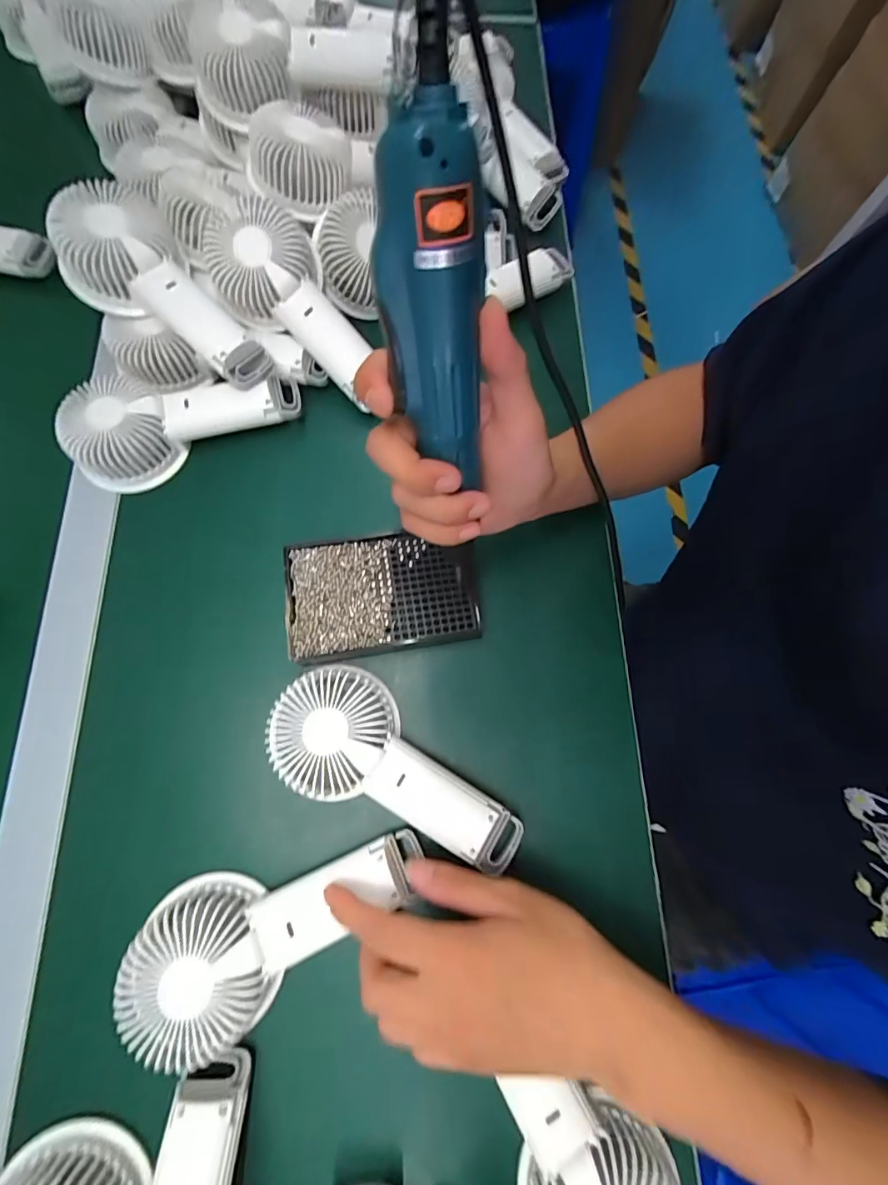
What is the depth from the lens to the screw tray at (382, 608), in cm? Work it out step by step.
Edge pixels: (286, 608), (478, 585)
Physical size parallel to the image plane ≈ 14.4 cm
Size in the image = √((478 − 286)² + (608 − 585)²) = 193 px
Focal length ≈ 460 px
Depth = focal length × physical size ÷ size in the image = 460 × 14.4 ÷ 193 = 34.3 cm
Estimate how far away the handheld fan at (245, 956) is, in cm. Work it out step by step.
Edge pixels: (133, 1058), (408, 830)
Physical size parallel to the image plane ≈ 21.8 cm
Size in the image = √((408 − 133)² + (1058 − 830)²) = 357 px
Depth = focal length × physical size ÷ size in the image = 460 × 21.8 ÷ 357 = 28.1 cm
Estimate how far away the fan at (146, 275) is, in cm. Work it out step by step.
Edge pixels: (84, 181), (245, 390)
Physical size parallel to the image plane ≈ 20.8 cm
Size in the image = √((245 − 84)² + (390 − 181)²) = 264 px
Depth = focal length × physical size ÷ size in the image = 460 × 20.8 ÷ 264 = 36.2 cm
